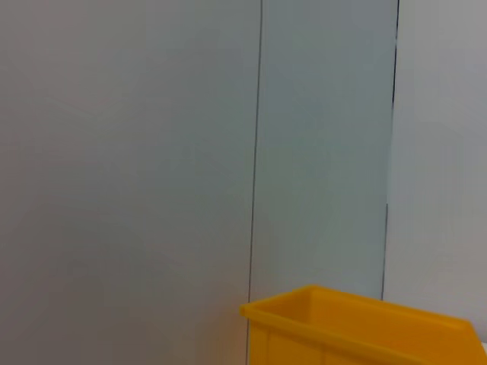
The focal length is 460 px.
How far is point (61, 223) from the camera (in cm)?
37.7
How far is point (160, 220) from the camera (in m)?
0.453
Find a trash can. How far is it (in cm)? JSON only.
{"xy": [358, 331], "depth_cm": 53.5}
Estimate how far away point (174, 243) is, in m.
0.469
